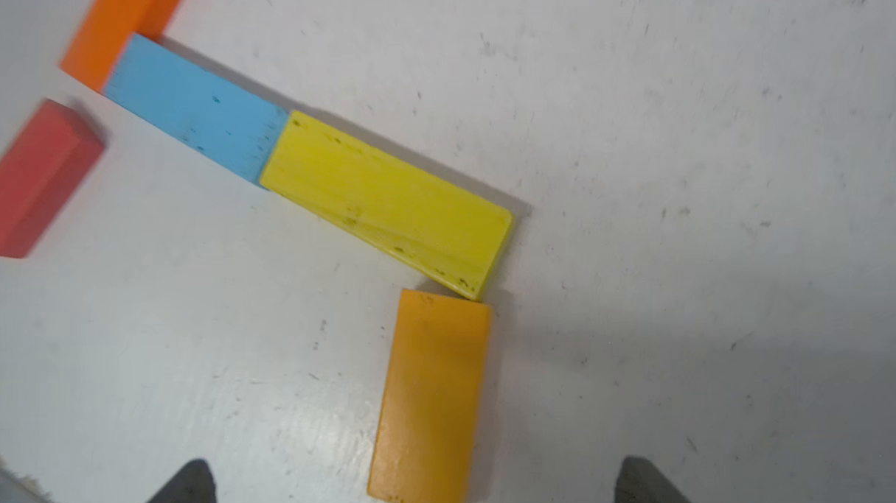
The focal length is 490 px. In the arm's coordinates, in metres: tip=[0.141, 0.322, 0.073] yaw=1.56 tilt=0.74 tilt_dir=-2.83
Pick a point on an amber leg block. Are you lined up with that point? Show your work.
Amber leg block: pixel (431, 404)
Where the gripper would land if lowered straight down: (449, 436)
Gap right in the picture: about -0.005 m
Gap up in the picture: about 0.008 m
Picture right, in the arm's axes = (cos(yaw), sin(yaw)) = (cos(1.56), sin(1.56)) = (0.011, 1.000)
Picture up, in the arm's axes = (-sin(yaw), cos(yaw)) = (-1.000, 0.011)
Move = gap right * picture right + gap up * picture up = -0.005 * (0.011, 1.000) + 0.008 * (-1.000, 0.011) = (-0.008, -0.005) m
New position = tip + move = (0.141, 0.322) + (-0.008, -0.005) = (0.133, 0.317) m
Length of the move = sqrt((-0.008)^2 + (-0.005)^2) = 0.009 m
Lined up (within 0.02 m)? 0.009 < 0.02, so yes
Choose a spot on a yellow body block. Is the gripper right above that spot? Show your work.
Yellow body block: pixel (386, 202)
Where the gripper would land if lowered straight down: (449, 436)
Gap right in the picture: about -0.019 m
Gap up in the picture: about 0.066 m
Picture right, in the arm's axes = (cos(yaw), sin(yaw)) = (cos(1.56), sin(1.56)) = (0.011, 1.000)
Picture up, in the arm's axes = (-sin(yaw), cos(yaw)) = (-1.000, 0.011)
Move = gap right * picture right + gap up * picture up = -0.019 * (0.011, 1.000) + 0.066 * (-1.000, 0.011) = (-0.066, -0.018) m
New position = tip + move = (0.141, 0.322) + (-0.066, -0.018) = (0.075, 0.304) m
Length of the move = sqrt((-0.066)^2 + (-0.018)^2) = 0.068 m
Lined up (within 0.02 m)? 0.068 >= 0.02, so no
